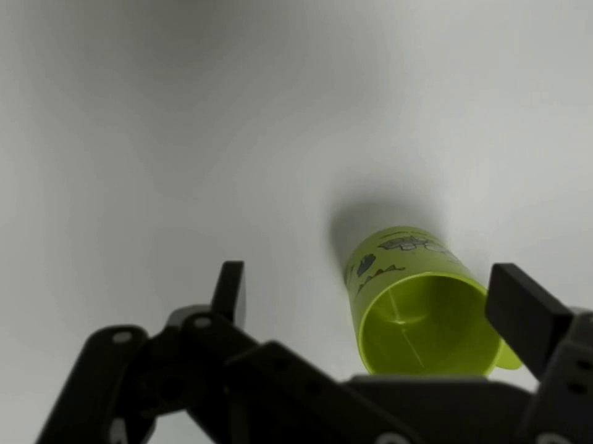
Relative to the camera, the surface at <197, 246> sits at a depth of 35.3 centimeters.
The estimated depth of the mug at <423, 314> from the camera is 34.3 centimeters.
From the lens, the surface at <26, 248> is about 35.7 centimeters away.
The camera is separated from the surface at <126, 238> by 35.3 centimeters.
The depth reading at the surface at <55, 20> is 30.9 centimeters.
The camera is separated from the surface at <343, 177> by 33.6 centimeters.
